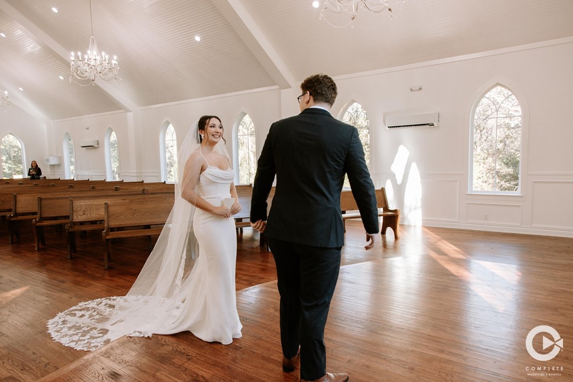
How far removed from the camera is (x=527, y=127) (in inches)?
253

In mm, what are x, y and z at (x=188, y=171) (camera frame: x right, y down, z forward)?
(-697, -140, 2560)

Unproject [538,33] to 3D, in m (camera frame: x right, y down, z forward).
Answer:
(4.28, -2.67, 6.12)

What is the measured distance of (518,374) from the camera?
2069 mm

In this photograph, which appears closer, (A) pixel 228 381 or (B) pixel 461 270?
(A) pixel 228 381

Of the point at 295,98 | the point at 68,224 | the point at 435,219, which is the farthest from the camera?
the point at 295,98

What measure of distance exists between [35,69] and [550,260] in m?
15.7

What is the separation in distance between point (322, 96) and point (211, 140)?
1072 millimetres

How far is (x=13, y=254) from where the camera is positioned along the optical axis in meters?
5.54

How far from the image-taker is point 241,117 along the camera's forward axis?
35.5 ft

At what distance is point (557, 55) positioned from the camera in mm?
6121

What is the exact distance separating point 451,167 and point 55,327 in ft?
22.8

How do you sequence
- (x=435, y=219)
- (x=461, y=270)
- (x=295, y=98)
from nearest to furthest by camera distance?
(x=461, y=270) < (x=435, y=219) < (x=295, y=98)

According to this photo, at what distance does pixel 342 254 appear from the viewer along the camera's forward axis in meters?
5.05

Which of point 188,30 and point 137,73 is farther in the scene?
point 137,73

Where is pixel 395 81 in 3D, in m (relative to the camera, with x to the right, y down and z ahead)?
(2.35, -2.37, 7.77)

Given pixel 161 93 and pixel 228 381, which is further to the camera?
pixel 161 93

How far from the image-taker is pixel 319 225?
1.75 meters

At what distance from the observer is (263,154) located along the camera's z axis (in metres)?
1.96

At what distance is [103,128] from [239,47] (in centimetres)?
838

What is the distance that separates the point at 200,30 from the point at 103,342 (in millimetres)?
7683

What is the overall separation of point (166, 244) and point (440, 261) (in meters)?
3.40

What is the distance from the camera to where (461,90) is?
7.03 m
